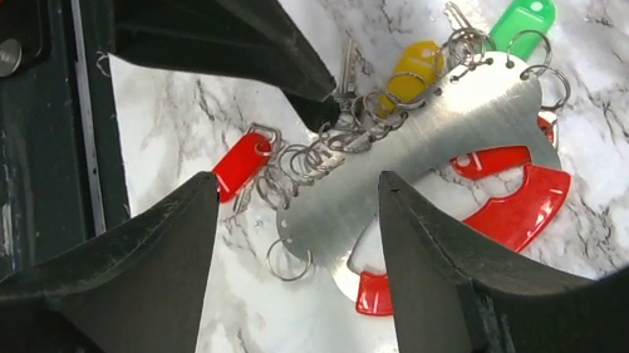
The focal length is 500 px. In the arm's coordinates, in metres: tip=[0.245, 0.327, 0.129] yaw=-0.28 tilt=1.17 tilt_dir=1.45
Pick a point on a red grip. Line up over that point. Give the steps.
Red grip: at (372, 303)
Going straight down, the gripper lands at: (381, 211)
Offset right in the picture ≈ -0.006 m
Offset up in the picture ≈ -0.044 m
Picture right, in the arm's axes = (cos(yaw), sin(yaw)) = (cos(-0.28), sin(-0.28)) = (0.961, -0.276)
Picture up, in the arm's axes = (-sin(yaw), cos(yaw)) = (0.276, 0.961)
Move = offset right × picture right + offset up × picture up = -0.006 × (0.961, -0.276) + (-0.044) × (0.276, 0.961) = (-0.018, -0.041) m
Target = tip + move = (0.245, 0.327) + (-0.018, -0.041) = (0.227, 0.286) m
Length of the move = √((-0.018)² + (-0.041)²) = 0.045 m
Lined up to begin with (within 0.02 m)? 0.045 ≥ 0.02, so no
